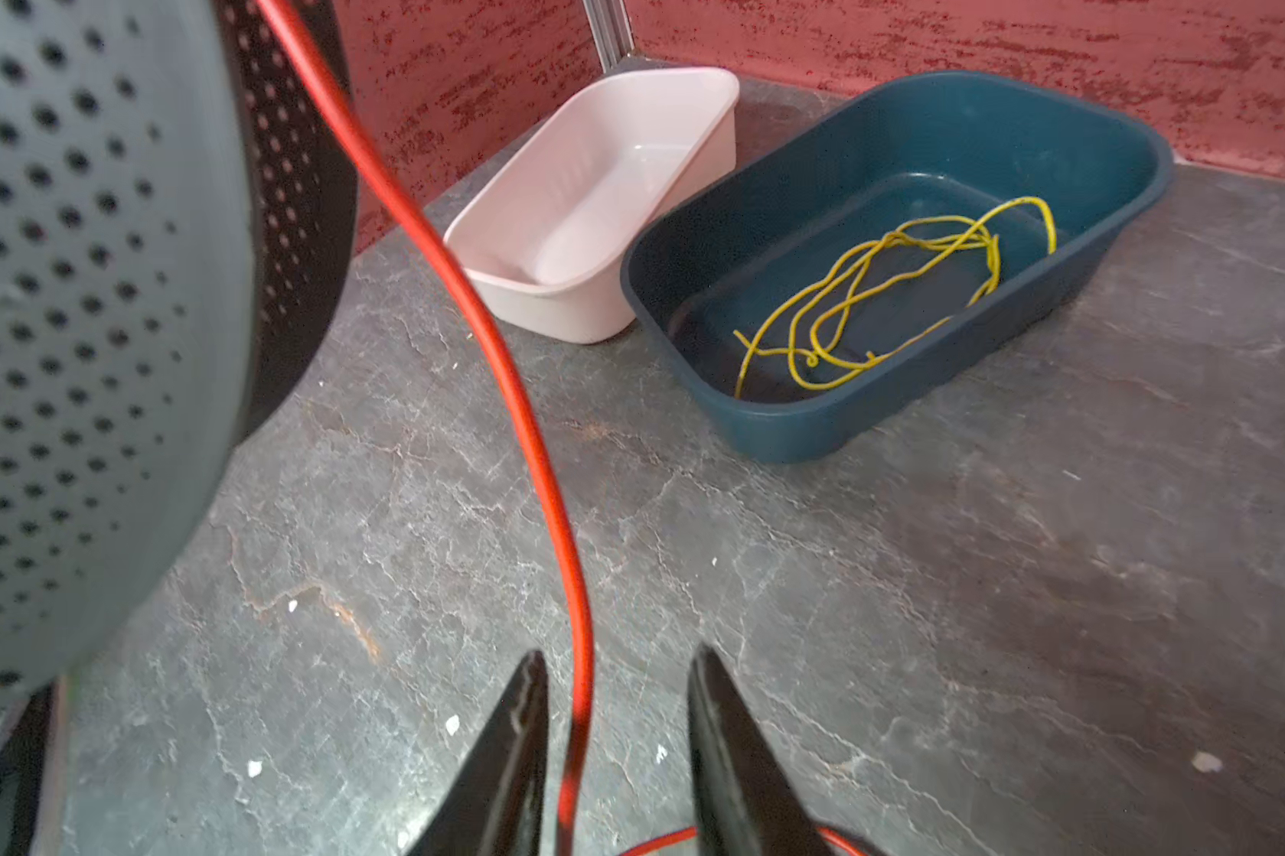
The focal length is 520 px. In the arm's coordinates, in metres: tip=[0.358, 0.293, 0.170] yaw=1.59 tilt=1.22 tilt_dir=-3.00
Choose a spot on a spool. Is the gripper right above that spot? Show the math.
Spool: pixel (43, 299)
Where the gripper would land: (728, 789)
Gap right in the picture: about -0.047 m
Gap up in the picture: about 0.025 m
Picture right, in the arm's axes = (cos(yaw), sin(yaw)) = (cos(1.59), sin(1.59)) = (-0.019, 1.000)
Picture up, in the arm's axes = (-sin(yaw), cos(yaw)) = (-1.000, -0.019)
Move = gap right * picture right + gap up * picture up = -0.047 * (-0.019, 1.000) + 0.025 * (-1.000, -0.019) = (-0.024, -0.047) m
New position = tip + move = (0.358, 0.293) + (-0.024, -0.047) = (0.334, 0.246) m
Distance to move = sqrt((-0.024)^2 + (-0.047)^2) = 0.053 m
Lined up (within 0.02 m)? 0.053 >= 0.02, so no
